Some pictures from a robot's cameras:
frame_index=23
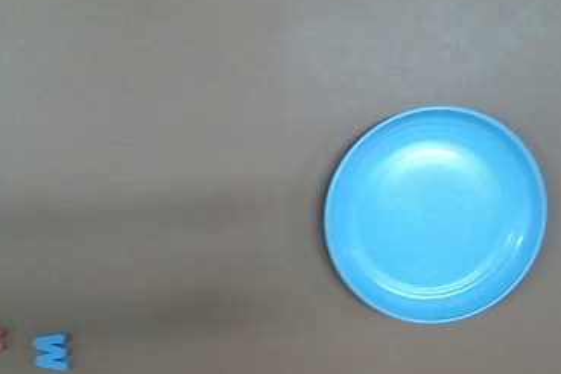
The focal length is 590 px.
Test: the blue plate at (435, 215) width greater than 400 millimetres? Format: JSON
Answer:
{"result": false}
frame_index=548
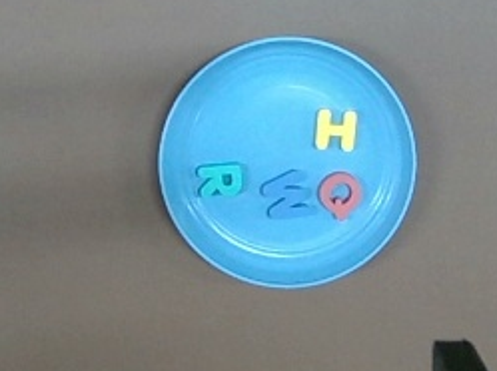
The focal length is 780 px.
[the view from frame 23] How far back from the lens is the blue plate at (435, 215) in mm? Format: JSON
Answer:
{"result_mm": 545}
